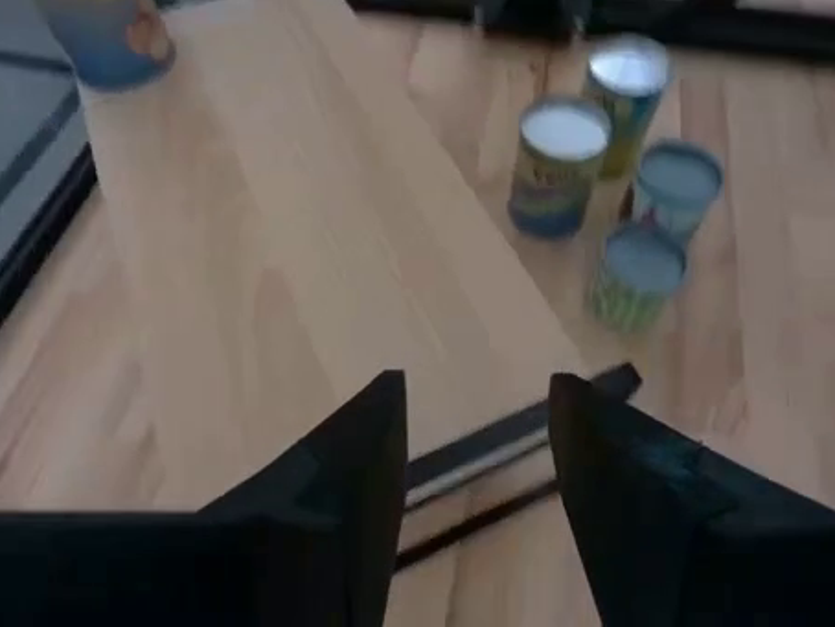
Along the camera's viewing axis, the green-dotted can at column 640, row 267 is 42.9 centimetres out.
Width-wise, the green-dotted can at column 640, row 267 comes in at 5.3 centimetres.
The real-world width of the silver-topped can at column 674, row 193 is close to 5.5 centimetres.
